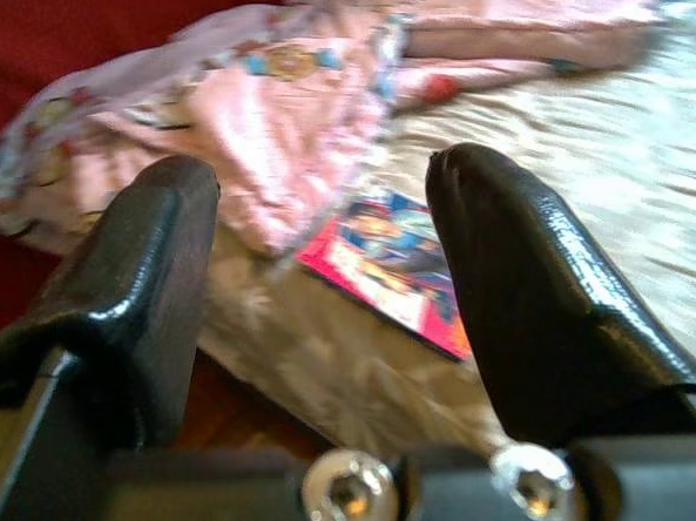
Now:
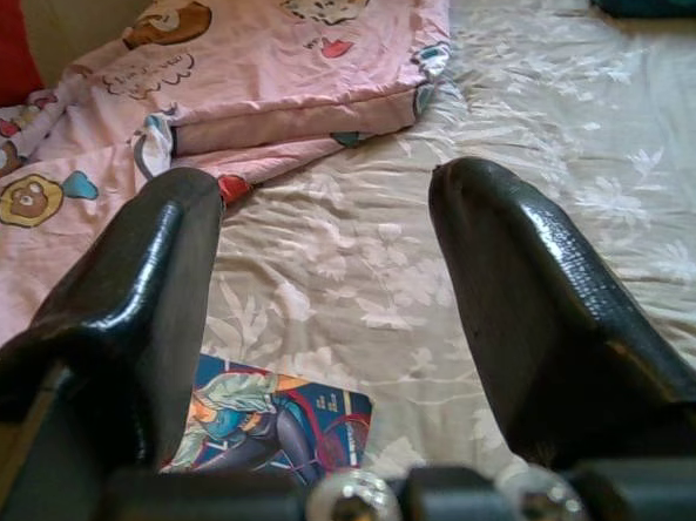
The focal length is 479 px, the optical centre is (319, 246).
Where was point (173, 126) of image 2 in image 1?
[409, 28]
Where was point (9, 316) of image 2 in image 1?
[264, 135]
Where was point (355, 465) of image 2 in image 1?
hidden
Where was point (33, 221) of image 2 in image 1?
[291, 77]
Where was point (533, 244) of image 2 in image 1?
on the gripper
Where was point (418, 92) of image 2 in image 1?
[648, 32]
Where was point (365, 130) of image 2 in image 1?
[580, 62]
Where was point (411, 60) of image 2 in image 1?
[649, 5]
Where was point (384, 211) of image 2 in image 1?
[580, 131]
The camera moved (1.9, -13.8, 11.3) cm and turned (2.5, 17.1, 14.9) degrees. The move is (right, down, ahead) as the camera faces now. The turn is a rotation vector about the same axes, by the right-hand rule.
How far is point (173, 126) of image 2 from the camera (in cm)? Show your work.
In image 1: (409, 28)
Lens distortion: small
Corrected for the turn = (409, 28) rotated by (-2.5, -17.1, -14.9) degrees = (210, 54)
Parallax in y = 54 - 126 = -72 px
Pixels from centre = 54 - 246 = -192 px
Depth = (focal length * move down - pixels from centre * move ahead) / parallax = (479 * (-13.8) - (-192) * 11.3) / (-72) = (-6610.2 - (-2169.6)) / (-72) = -4440.6 / (-72) = 61.7 cm
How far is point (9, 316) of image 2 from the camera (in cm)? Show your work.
In image 1: (264, 135)
Lens distortion: small
Corrected for the turn = (264, 135) rotated by (-2.5, -17.1, -14.9) degrees = (85, 186)
Parallax in y = 186 - 316 = -130 px
Pixels from centre = 186 - 246 = -60 px
Depth = (focal length * move down - pixels from centre * move ahead) / parallax = (479 * (-13.8) - (-60) * 11.3) / (-130) = (-6610.2 - (-678)) / (-130) = -5932.2 / (-130) = 45.6 cm
